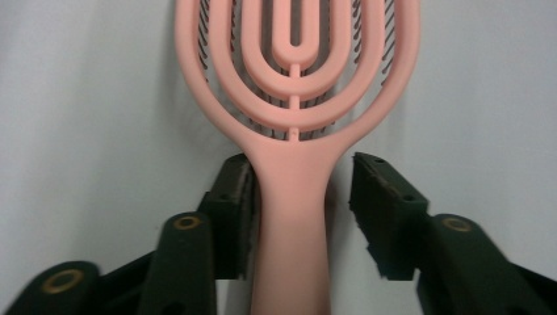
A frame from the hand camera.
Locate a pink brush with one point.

column 296, row 99

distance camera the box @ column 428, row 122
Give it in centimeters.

Not in the image.

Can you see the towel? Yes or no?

No.

